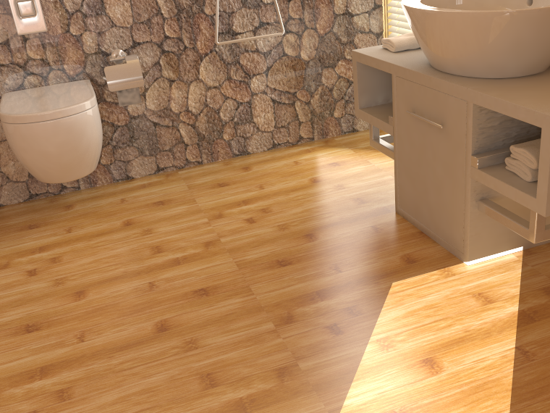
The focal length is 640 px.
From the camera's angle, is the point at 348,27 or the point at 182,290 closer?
the point at 182,290

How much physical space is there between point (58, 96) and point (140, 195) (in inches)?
22.4

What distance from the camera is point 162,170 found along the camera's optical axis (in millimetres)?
3128

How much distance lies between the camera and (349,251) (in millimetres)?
2228

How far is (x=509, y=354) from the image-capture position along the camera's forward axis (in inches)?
64.1

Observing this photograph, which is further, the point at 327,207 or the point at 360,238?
the point at 327,207

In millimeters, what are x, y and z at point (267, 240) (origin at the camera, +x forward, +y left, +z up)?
(2370, 28, -125)

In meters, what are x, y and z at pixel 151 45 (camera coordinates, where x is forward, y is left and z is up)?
(2.91, 0.55, 0.72)

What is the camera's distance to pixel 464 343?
1688 mm

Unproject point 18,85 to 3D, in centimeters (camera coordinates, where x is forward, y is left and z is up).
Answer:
(279, 110, 52)

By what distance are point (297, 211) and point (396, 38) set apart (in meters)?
0.76

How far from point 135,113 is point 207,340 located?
1487mm

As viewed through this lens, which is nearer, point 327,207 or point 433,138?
point 433,138

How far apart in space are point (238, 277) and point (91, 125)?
2.91 ft

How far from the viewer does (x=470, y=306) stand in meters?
1.84

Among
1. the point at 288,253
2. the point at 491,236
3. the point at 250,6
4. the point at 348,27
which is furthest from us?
the point at 348,27

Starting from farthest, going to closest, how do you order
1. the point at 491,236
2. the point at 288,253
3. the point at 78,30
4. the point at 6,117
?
1. the point at 78,30
2. the point at 6,117
3. the point at 288,253
4. the point at 491,236

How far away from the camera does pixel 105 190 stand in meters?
3.03

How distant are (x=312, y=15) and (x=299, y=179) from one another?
817 millimetres

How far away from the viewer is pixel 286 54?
313cm

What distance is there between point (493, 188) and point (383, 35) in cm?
164

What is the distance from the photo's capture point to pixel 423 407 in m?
1.49

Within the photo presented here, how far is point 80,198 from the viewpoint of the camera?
9.74 ft
